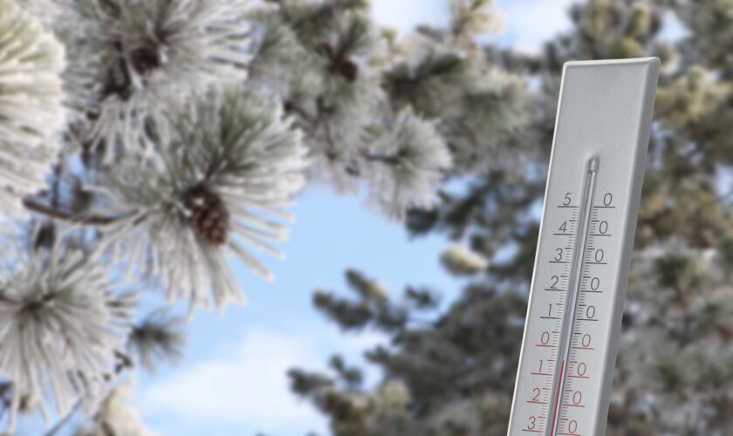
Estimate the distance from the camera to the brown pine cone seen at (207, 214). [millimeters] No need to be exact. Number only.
977

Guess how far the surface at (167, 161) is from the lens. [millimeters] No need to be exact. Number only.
996

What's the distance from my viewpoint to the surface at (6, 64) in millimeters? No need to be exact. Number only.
845

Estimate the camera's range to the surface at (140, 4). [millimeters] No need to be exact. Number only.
1038

